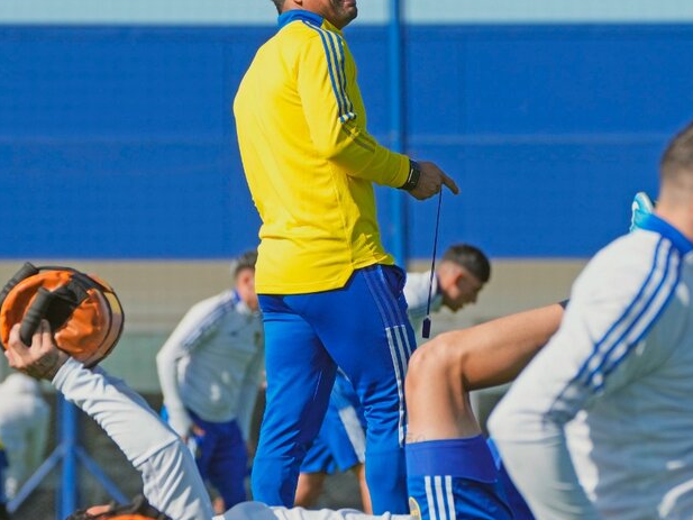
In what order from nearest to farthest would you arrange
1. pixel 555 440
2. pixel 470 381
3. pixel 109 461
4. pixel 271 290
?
pixel 555 440
pixel 470 381
pixel 271 290
pixel 109 461

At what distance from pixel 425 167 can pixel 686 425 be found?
14.5 feet

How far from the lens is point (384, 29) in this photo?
797 inches

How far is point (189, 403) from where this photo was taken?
59.5ft

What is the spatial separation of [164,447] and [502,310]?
13.8 m

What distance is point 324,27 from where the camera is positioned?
34.7 ft

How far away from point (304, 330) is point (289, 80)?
80cm

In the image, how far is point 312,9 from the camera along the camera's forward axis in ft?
35.1

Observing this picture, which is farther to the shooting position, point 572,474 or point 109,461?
point 109,461

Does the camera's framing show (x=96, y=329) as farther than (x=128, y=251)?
No

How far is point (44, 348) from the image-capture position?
759 cm

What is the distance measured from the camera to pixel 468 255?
15.3 metres

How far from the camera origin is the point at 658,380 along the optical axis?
6.12 metres

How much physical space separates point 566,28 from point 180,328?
5.51 metres

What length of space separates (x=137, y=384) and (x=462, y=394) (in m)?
14.8

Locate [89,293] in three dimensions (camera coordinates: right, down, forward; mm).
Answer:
(-605, 79, 7825)

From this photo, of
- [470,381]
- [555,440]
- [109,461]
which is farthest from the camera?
[109,461]

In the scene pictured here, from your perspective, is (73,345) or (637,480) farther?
(73,345)

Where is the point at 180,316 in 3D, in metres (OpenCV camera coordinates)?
(-1.10, 0.37, 21.94)

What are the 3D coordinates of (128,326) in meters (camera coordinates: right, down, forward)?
(-1.44, 0.44, 21.97)

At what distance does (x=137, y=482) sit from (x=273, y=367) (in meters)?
10.5

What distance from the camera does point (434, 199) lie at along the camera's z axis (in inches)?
817

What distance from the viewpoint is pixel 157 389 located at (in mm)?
21835
